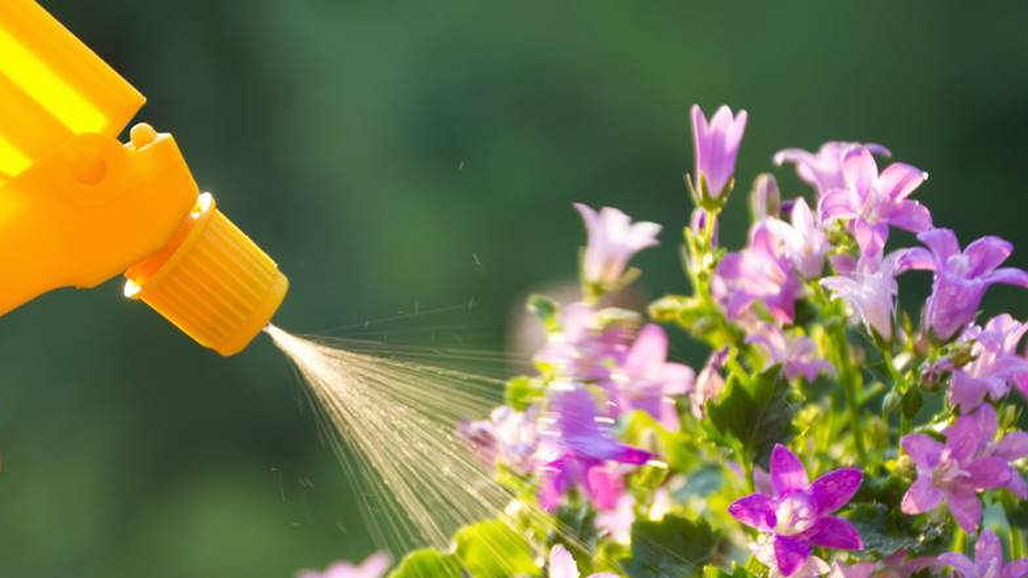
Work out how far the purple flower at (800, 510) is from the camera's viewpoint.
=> Roughly 41.5 cm.
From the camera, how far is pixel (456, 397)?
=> Somewhere near 51.6 cm.
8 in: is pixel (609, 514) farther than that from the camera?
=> Yep.
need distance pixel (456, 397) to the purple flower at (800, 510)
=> They're about 11.7 cm apart.
